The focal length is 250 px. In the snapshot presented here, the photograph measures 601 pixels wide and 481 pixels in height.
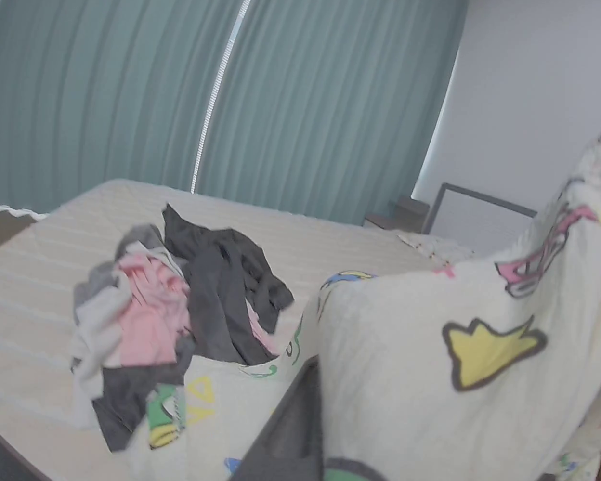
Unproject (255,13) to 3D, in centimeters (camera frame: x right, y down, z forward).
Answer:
(-29.3, -129.4, 111.1)

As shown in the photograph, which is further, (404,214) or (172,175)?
(404,214)

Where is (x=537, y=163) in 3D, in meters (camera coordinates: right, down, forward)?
(1.327, -0.429, 0.992)

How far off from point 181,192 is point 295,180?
733mm

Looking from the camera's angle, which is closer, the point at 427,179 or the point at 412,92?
the point at 412,92

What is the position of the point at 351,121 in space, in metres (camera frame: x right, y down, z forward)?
(0.332, -0.804, 1.553)

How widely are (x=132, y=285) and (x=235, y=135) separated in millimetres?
1282

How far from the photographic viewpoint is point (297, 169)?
1579 millimetres

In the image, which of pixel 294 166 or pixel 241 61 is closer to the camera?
pixel 241 61

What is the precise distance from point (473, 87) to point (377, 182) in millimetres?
1071

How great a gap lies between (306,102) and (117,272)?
4.824 feet

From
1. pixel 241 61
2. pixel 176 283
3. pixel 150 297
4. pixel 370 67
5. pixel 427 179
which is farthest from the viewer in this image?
pixel 427 179

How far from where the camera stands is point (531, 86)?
98.0cm

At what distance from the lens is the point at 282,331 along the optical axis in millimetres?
457

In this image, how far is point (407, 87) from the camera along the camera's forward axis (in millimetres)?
1557

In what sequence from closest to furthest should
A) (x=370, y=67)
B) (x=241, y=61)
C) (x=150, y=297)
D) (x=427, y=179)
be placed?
(x=150, y=297) < (x=241, y=61) < (x=370, y=67) < (x=427, y=179)

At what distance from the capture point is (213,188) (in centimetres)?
146.1

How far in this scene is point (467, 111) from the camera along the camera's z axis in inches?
57.39

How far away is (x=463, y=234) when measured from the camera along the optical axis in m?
1.425

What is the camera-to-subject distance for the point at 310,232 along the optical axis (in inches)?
43.51

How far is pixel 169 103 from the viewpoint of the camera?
47.10 inches

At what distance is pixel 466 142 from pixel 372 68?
85.6cm

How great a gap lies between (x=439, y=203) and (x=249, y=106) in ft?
4.744
